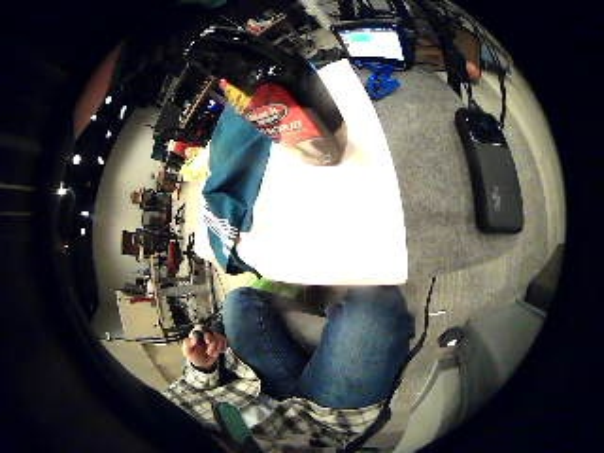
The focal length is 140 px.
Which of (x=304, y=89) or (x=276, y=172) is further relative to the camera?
(x=276, y=172)

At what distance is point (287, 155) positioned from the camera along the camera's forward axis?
0.235 metres

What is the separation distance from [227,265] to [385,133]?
1.223 feet

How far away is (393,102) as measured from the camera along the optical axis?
0.481ft

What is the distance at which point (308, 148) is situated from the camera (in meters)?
0.150

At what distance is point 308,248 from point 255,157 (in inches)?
7.96

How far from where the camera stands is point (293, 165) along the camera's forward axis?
0.225 meters

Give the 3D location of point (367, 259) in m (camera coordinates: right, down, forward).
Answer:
(0.068, 0.046, 0.149)

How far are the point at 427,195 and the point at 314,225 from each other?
0.144 m

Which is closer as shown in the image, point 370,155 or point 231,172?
point 370,155

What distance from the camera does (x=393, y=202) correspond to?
14.0 cm

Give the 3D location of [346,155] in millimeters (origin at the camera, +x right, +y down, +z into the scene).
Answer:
(53, -84, 177)

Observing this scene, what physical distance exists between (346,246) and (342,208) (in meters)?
0.046

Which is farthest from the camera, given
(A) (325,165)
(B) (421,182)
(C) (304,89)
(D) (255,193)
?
(D) (255,193)

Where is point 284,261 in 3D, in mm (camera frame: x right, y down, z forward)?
(-35, 67, 213)

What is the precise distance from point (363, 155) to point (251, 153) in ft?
0.671

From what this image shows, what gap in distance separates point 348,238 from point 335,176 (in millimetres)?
83

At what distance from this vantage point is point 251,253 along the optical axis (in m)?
0.254

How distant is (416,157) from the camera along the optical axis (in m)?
0.133

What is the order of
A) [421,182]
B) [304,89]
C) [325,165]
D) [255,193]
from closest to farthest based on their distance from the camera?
[304,89], [421,182], [325,165], [255,193]

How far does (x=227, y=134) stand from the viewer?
275 millimetres

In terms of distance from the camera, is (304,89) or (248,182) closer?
(304,89)

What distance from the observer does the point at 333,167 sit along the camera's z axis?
185mm
